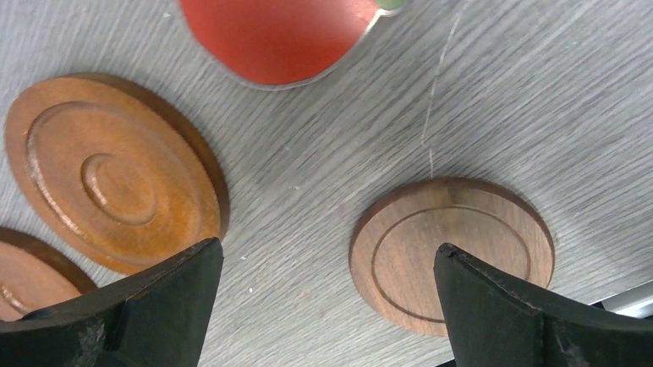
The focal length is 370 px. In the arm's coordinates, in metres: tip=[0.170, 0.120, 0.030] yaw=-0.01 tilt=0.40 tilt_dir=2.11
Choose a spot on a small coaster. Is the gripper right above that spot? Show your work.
Small coaster: pixel (33, 279)
Spot straight below the gripper: (339, 218)
Gap right in the image ≈ -0.194 m
Gap up in the image ≈ -0.064 m
Image right, in the arm's axes = (cos(yaw), sin(yaw)) = (cos(-0.01), sin(-0.01)) = (1.000, -0.010)
Image up, in the arm's axes = (-sin(yaw), cos(yaw)) = (0.010, 1.000)
Move = gap right × image right + gap up × image up = -0.194 × (1.000, -0.010) + (-0.064) × (0.010, 1.000) = (-0.195, -0.062) m
New position = tip + move = (0.170, 0.120) + (-0.195, -0.062) = (-0.025, 0.058) m
Length of the move = √((-0.195)² + (-0.062)²) = 0.205 m
Lined up (within 0.02 m)? 0.205 ≥ 0.02, so no
